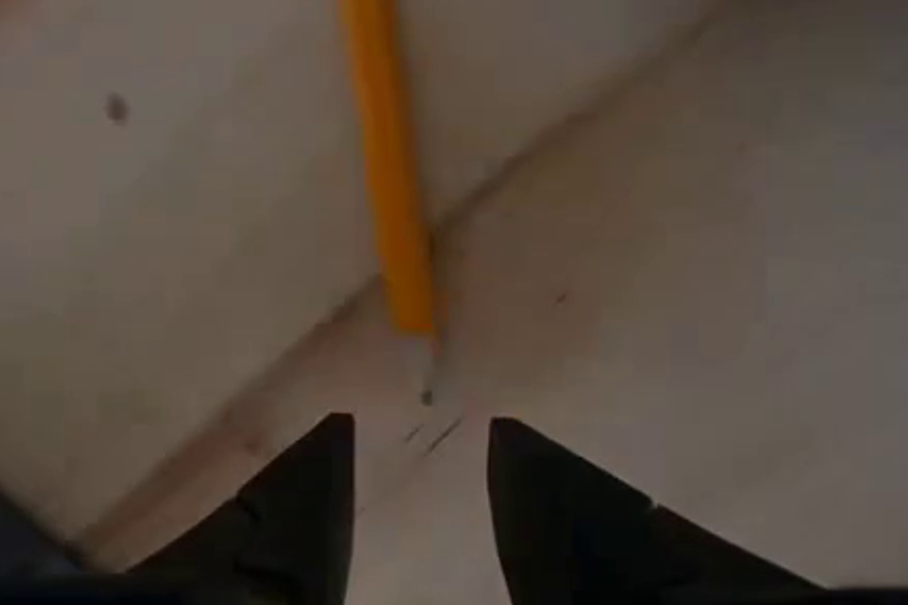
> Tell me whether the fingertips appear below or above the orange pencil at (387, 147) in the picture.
Below.
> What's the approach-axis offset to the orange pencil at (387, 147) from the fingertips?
Around 1.7 centimeters.
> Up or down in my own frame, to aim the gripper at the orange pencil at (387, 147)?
Up.
